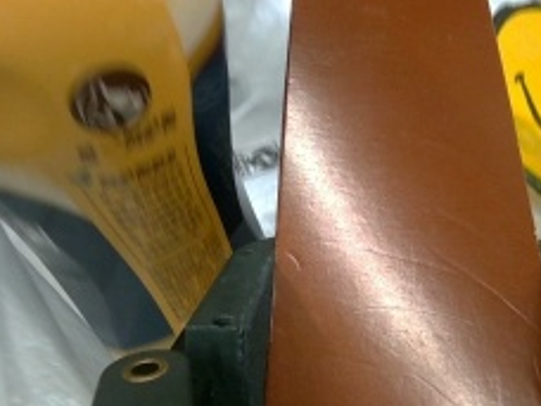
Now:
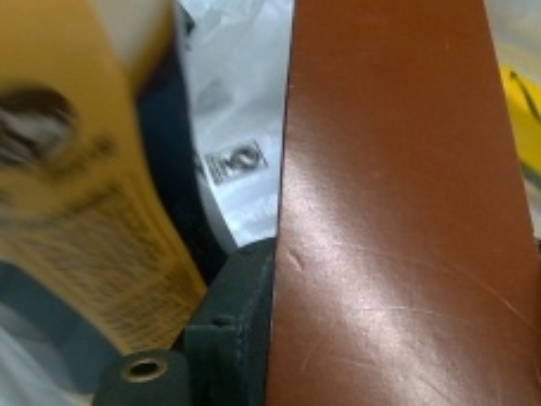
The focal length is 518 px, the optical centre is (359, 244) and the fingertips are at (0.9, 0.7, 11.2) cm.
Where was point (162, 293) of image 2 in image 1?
[199, 256]
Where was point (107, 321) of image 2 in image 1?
[153, 279]
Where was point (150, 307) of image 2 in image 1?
[189, 269]
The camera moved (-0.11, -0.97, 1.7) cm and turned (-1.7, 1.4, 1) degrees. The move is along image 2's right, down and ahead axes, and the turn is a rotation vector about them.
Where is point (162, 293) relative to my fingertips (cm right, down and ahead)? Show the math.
Same point in image 1: (199, 256)
Lens distortion: small
Without the rotation = (199, 256) rotated by (1.7, -1.4, -1) degrees = (185, 244)
Disparity in y = 244 - 293 = -49 px
Pixels from centre = 244 - 244 = 0 px
Depth = (focal length * move down - pixels from centre * move ahead) / disparity = (518 * (-0.97) - 0 * 1.7) / (-49) = (-502.46 - 0) / (-49) = -502.46 / (-49) = 10.3 cm
Right of the camera = (x - centre x) * depth / focal length = (162 - 359) * 10.3 / 518 = -3.9 cm
Down from the camera = (y - centre y) * depth / focal length = (293 - 244) * 10.3 / 518 = 1.0 cm
Offset = (right, down, depth) - fingertips = (-3.9, 1.0, 10.3) - (0.9, 0.7, 11.2) = (-4.8, 0.3, -0.9) cm
Between the fingers? maybe
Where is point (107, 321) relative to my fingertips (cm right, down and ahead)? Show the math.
Same point in image 1: (153, 279)
Lens distortion: small
Without the rotation = (153, 279) rotated by (1.7, -1.4, -1) degrees = (139, 268)
Disparity in y = 268 - 321 = -53 px
Pixels from centre = 268 - 244 = 24 px
Depth = (focal length * move down - pixels from centre * move ahead) / disparity = (518 * (-0.97) - 24 * 1.7) / (-53) = (-502.46 - 40.8) / (-53) = -543.26 / (-53) = 10.3 cm
Right of the camera = (x - centre x) * depth / focal length = (107 - 359) * 10.3 / 518 = -5.0 cm
Down from the camera = (y - centre y) * depth / focal length = (321 - 244) * 10.3 / 518 = 1.5 cm
Offset = (right, down, depth) - fingertips = (-5.0, 1.5, 10.3) - (0.9, 0.7, 11.2) = (-5.9, 0.8, -0.9) cm
Between the fingers? no
